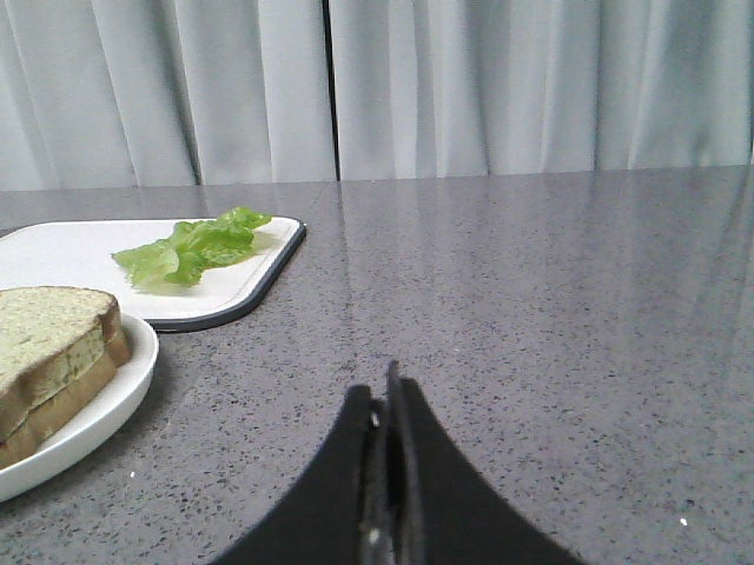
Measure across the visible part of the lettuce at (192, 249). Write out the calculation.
Physical size ≈ 13.3 cm
Opposite edges: (129, 280), (266, 214)
Apparent size = sqrt((266 - 129)^2 + (280 - 214)^2) = 152 px
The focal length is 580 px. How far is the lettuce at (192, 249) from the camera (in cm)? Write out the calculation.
Distance = focal length * physical size / apparent size = 580 * 13.3 / 152 = 50.8 cm
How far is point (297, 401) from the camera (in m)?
0.305
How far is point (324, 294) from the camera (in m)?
0.433
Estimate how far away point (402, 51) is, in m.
0.724
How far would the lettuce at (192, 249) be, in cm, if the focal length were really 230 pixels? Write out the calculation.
Distance = focal length * physical size / apparent size = 230 * 13.3 / 152 = 20.1 cm
